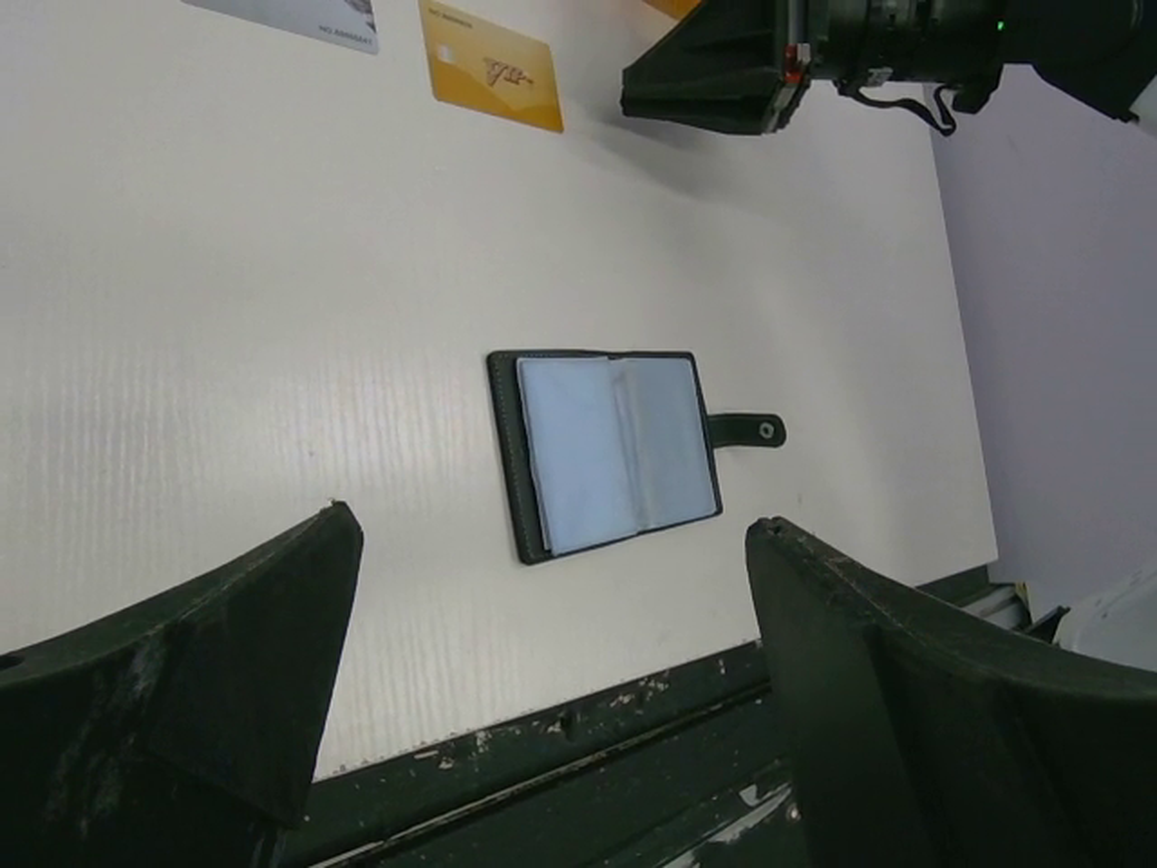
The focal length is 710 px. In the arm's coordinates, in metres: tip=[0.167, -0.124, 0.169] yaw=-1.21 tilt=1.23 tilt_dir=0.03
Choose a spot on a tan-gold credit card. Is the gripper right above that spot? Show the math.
Tan-gold credit card: at (489, 67)
Going straight down, the gripper lands at: (285, 563)
Offset right in the picture ≈ 0.078 m
Offset up in the picture ≈ 0.259 m
Picture right, in the arm's axes = (cos(yaw), sin(yaw)) = (cos(-1.21), sin(-1.21)) = (0.353, -0.936)
Picture up, in the arm's axes = (-sin(yaw), cos(yaw)) = (0.936, 0.353)
Move = offset right × picture right + offset up × picture up = 0.078 × (0.353, -0.936) + 0.259 × (0.936, 0.353) = (0.270, 0.018) m
Goal = tip + move = (0.167, -0.124) + (0.270, 0.018) = (0.437, -0.106) m
Length of the move = √(0.270² + 0.018²) = 0.271 m
Lined up (within 0.02 m)? 0.271 ≥ 0.02, so no
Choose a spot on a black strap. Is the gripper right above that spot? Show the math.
Black strap: at (733, 429)
Going straight down, the gripper lands at: (285, 563)
Offset right in the picture ≈ 0.265 m
Offset up in the picture ≈ 0.093 m
Picture right, in the arm's axes = (cos(yaw), sin(yaw)) = (cos(-1.21), sin(-1.21)) = (0.353, -0.936)
Picture up, in the arm's axes = (-sin(yaw), cos(yaw)) = (0.936, 0.353)
Move = offset right × picture right + offset up × picture up = 0.265 × (0.353, -0.936) + 0.093 × (0.936, 0.353) = (0.181, -0.215) m
Goal = tip + move = (0.167, -0.124) + (0.181, -0.215) = (0.348, -0.339) m
Length of the move = √(0.181² + (-0.215)²) = 0.281 m
Lined up (within 0.02 m)? 0.281 ≥ 0.02, so no
